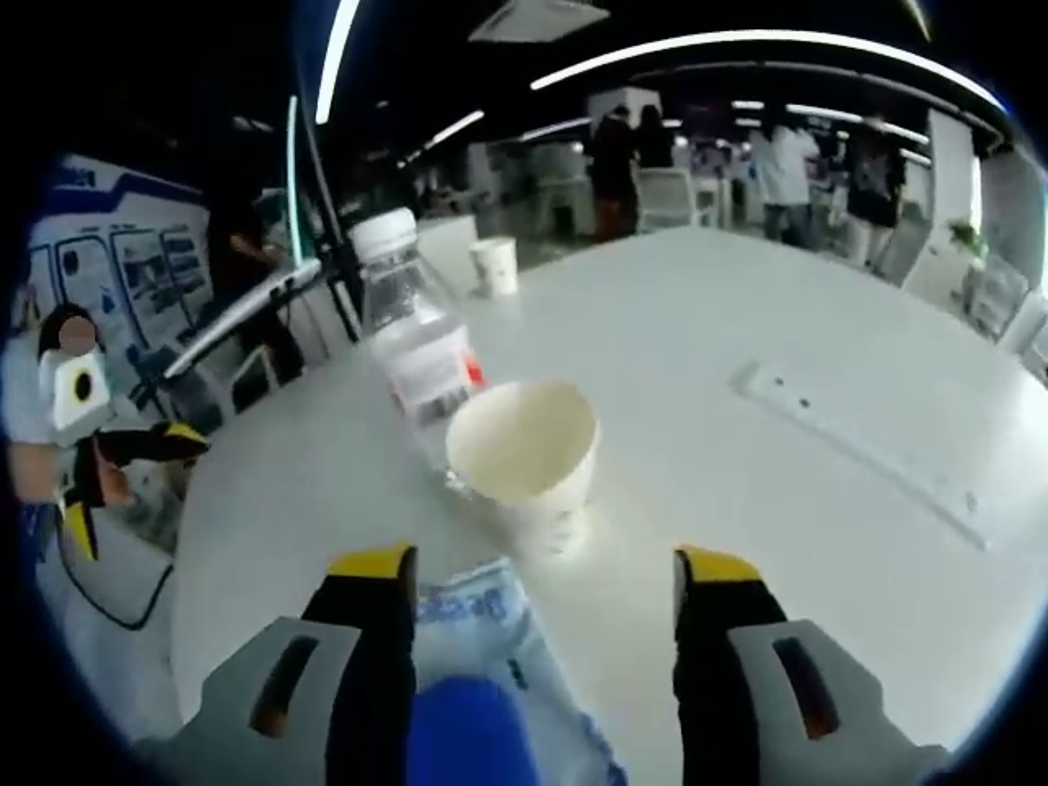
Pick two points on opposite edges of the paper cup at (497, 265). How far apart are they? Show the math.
Physical span ≈ 6.1 cm
Endpoints: (475, 268), (516, 264)
Apparent span = sqrt((516 - 475)^2 + (268 - 264)^2) = 41 px
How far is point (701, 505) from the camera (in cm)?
18.6
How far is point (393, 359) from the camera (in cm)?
15.9
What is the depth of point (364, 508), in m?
0.225
